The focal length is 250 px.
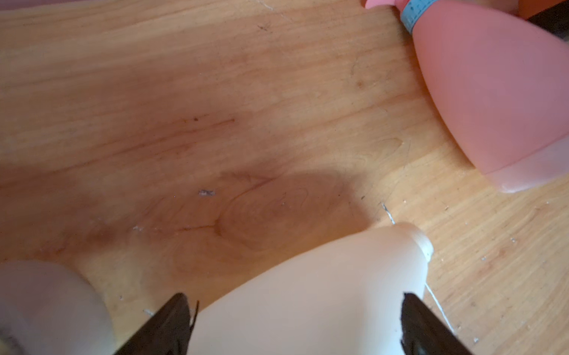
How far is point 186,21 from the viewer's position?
17.0 cm

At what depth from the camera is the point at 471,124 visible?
16.5cm

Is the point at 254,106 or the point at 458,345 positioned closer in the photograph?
the point at 458,345

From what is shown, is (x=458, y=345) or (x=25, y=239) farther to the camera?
(x=25, y=239)

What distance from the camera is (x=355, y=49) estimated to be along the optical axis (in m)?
0.195

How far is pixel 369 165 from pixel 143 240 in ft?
0.502

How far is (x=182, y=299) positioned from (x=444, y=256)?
18.5 centimetres

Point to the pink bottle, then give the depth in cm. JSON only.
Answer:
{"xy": [512, 92], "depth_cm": 14.3}

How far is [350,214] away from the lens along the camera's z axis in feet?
0.585

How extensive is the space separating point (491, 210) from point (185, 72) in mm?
258

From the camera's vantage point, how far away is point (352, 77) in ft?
0.629

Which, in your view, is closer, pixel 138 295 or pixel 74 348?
pixel 74 348

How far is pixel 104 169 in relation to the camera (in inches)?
5.92

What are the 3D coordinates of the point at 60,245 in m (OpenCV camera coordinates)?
(-0.117, 0.033, 0.143)

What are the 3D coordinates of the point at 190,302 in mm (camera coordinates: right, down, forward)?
(-53, 67, 152)

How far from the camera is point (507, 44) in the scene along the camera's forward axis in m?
0.148

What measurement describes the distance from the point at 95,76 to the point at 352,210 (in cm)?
18.1

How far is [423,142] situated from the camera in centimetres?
19.8
